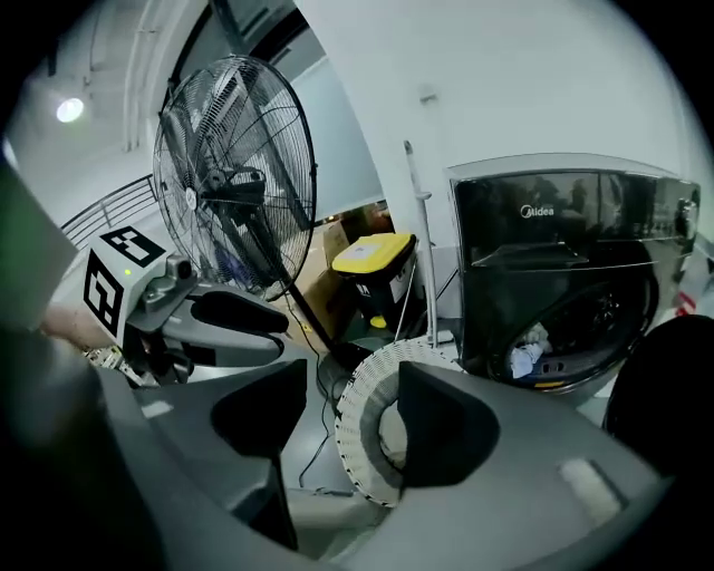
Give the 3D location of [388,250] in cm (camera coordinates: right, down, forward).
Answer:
(17.6, -15.2, 82.6)

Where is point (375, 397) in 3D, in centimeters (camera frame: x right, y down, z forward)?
(8.0, 43.0, 54.3)

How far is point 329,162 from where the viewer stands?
1190mm

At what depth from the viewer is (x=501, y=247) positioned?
186mm

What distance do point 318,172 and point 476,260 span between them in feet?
4.833

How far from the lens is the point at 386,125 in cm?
66.4

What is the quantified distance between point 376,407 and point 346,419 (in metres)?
0.191

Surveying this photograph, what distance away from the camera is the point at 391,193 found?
86.2cm

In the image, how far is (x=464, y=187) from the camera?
6.88 inches

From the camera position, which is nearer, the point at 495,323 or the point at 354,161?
the point at 495,323

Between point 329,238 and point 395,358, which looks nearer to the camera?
point 395,358

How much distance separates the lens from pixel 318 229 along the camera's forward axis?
1233 millimetres

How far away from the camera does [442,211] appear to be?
81.4cm

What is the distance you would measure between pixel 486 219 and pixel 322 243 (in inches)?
39.56

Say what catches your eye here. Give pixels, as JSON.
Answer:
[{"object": "black front-loading washing machine", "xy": [569, 241]}, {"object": "cable", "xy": [318, 363]}]

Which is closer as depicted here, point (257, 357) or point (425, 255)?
point (257, 357)

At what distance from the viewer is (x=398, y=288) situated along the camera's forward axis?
0.899 meters

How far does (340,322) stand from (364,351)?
0.374 meters
